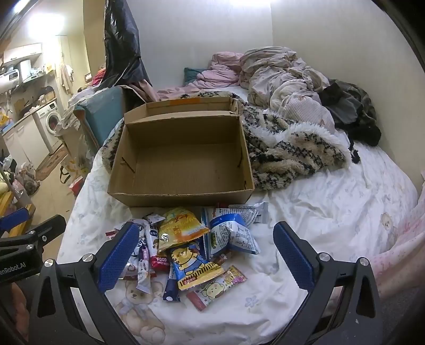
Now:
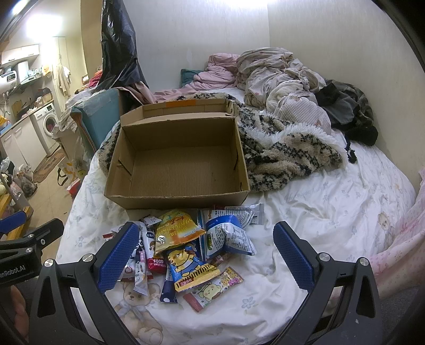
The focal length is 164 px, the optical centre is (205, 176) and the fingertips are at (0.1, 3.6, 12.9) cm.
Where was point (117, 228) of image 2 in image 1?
[120, 225]
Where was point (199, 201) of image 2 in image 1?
[203, 199]
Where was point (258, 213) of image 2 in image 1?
[262, 212]
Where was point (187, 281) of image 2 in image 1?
[191, 280]
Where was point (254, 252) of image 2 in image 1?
[258, 251]
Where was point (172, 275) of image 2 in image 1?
[175, 273]
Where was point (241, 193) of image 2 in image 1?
[245, 191]
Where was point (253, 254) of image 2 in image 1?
[257, 253]
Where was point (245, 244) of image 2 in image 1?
[249, 242]
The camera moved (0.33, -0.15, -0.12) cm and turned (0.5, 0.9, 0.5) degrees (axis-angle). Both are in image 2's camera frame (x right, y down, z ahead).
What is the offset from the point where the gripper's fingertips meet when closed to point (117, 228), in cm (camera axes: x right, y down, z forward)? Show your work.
In image 1: (120, 225)
Lens distortion: too large to triangulate
Estimated depth ≈ 30.2 cm
Right of the camera ≈ -18.9 cm
Down from the camera ≈ 11.0 cm
From the fingertips = (right, down, depth) - fingertips = (-18.9, 11.0, 30.2) - (0.1, 3.6, 12.9) = (-19.0, 7.4, 17.3) cm
Between the fingers? no
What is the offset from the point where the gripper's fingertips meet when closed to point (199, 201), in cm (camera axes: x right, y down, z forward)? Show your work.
In image 1: (203, 199)
Lens distortion: small
Corrected for the turn = (203, 199) rotated by (-0.5, -0.9, -0.5) degrees = (201, 200)
Disparity in x = 201 - 199 = 2 px, too small to triangulate
Estimated depth ≈ 29.9 cm
Right of the camera = (x - centre x) · depth / focal length = (199 - 205) · 29.9 / 164 = -1.1 cm
Down from the camera = (y - centre y) · depth / focal length = (201 - 176) · 29.9 / 164 = 4.6 cm
From the fingertips = (right, down, depth) - fingertips = (-1.1, 4.6, 29.9) - (0.1, 3.6, 12.9) = (-1.2, 1.0, 17.0) cm
Between the fingers? no
